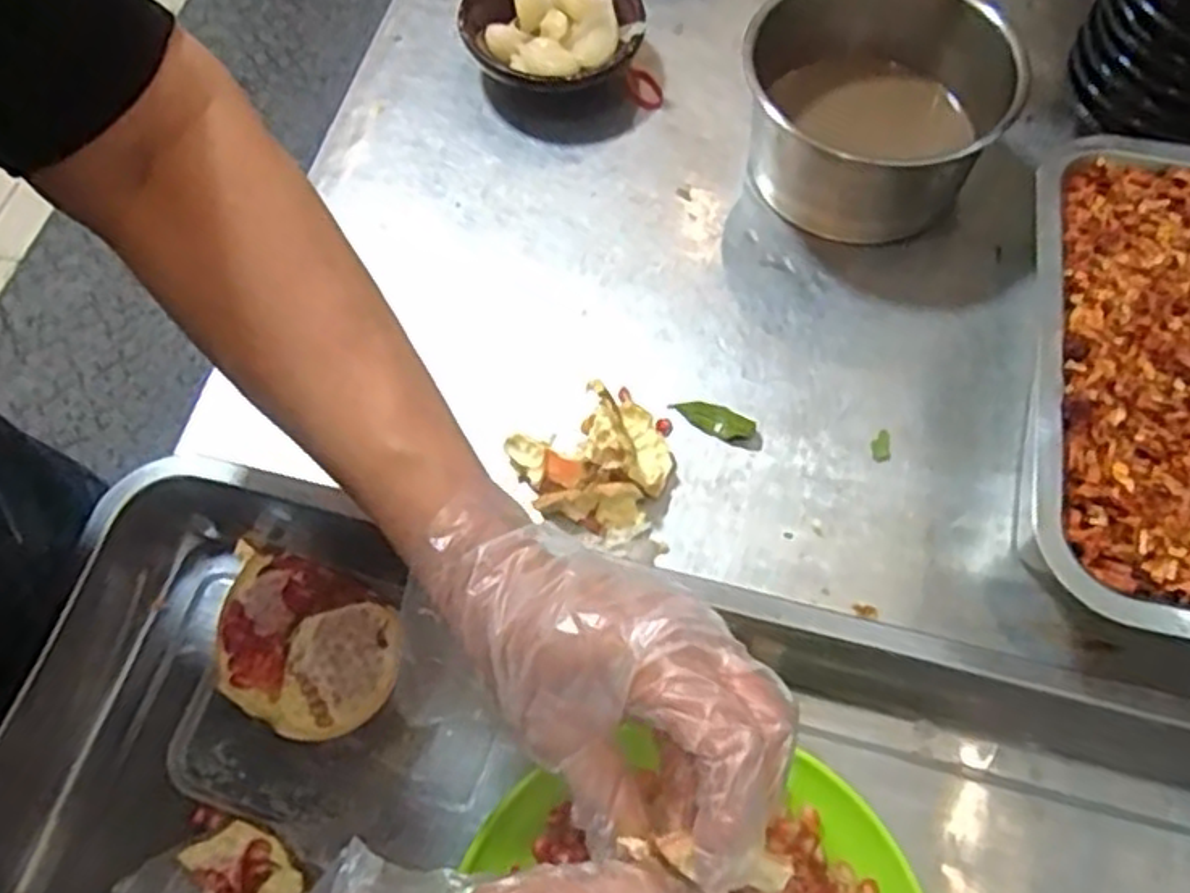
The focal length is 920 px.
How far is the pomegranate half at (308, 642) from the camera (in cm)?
41.4
